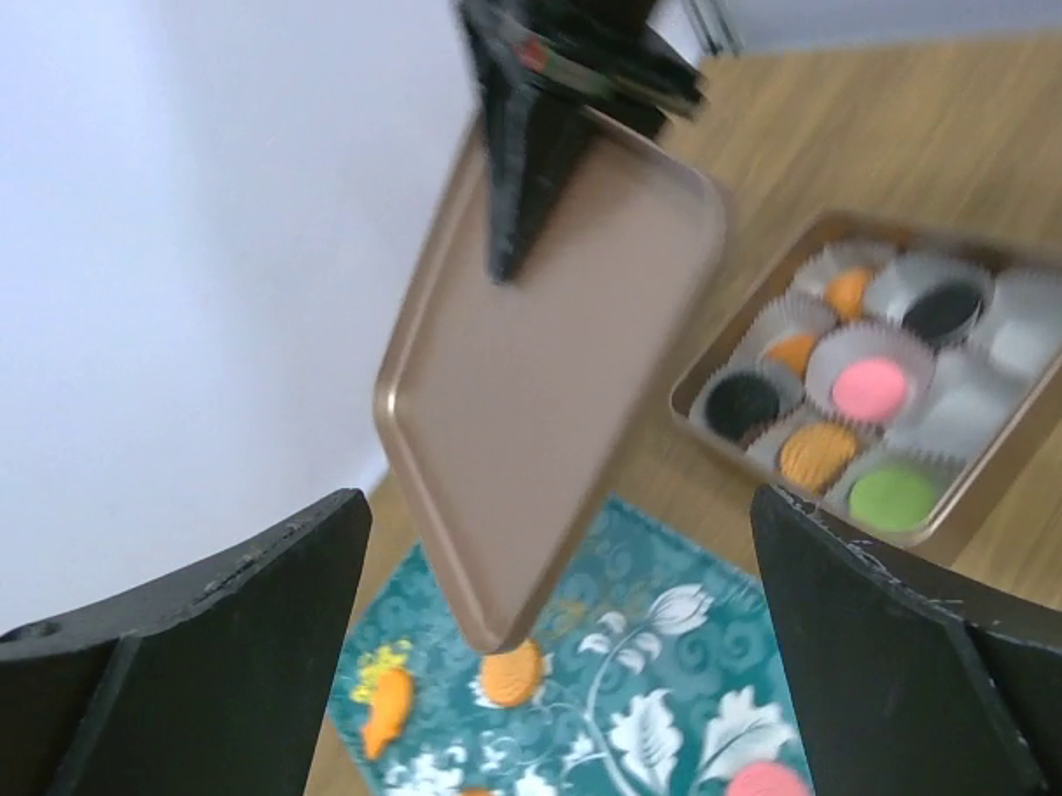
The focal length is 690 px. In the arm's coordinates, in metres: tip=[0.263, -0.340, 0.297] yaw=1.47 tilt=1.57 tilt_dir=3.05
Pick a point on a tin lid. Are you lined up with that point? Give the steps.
Tin lid: at (515, 385)
Where the gripper would land if lowered vertically: (871, 760)
Offset right in the image ≈ -0.053 m
Offset up in the image ≈ 0.099 m
Image right, in the arm's axes = (cos(yaw), sin(yaw)) = (cos(1.47), sin(1.47)) = (0.101, 0.995)
Image up, in the arm's axes = (-sin(yaw), cos(yaw)) = (-0.995, 0.101)
Move = offset right · image right + offset up · image up = -0.053 · (0.101, 0.995) + 0.099 · (-0.995, 0.101) = (-0.104, -0.043) m
Goal = tip + move = (0.263, -0.340) + (-0.104, -0.043) = (0.159, -0.383) m
Distance to move = √((-0.104)² + (-0.043)²) = 0.113 m
Lined up (within 0.02 m)? 0.113 ≥ 0.02, so no
